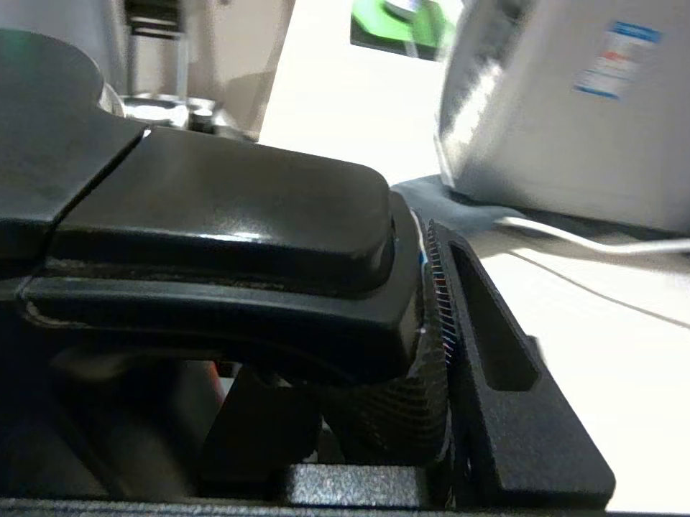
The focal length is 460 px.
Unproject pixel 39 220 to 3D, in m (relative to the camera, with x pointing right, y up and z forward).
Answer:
(-0.038, 0.005, 0.057)

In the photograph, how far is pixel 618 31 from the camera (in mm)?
421

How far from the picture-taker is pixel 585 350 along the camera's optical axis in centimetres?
47.0

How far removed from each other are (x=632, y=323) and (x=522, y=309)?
0.437 feet

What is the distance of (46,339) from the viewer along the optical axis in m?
0.061

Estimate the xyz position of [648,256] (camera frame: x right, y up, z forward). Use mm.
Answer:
(393, 2, 595)

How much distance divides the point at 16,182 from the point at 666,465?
0.503 metres

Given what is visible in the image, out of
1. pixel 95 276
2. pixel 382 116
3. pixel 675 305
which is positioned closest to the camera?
pixel 95 276

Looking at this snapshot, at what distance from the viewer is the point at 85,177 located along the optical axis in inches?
2.54

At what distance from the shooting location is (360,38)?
0.889 m

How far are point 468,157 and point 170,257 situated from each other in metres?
0.507

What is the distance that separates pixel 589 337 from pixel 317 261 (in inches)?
19.79

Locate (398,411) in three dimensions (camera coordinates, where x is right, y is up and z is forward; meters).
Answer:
(0.008, -0.023, 0.070)

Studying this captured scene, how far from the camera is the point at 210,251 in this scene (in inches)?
2.37

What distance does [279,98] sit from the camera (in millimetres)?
704

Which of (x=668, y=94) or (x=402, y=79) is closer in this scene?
(x=668, y=94)

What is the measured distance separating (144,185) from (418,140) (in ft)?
2.189

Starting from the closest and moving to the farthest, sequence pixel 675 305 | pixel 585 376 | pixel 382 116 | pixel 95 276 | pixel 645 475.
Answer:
pixel 95 276, pixel 645 475, pixel 585 376, pixel 675 305, pixel 382 116

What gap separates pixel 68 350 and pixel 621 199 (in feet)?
2.092

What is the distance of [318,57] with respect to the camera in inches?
32.08

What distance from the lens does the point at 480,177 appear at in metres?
0.540

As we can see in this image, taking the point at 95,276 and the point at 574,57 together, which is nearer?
the point at 95,276

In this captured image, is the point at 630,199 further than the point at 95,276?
Yes
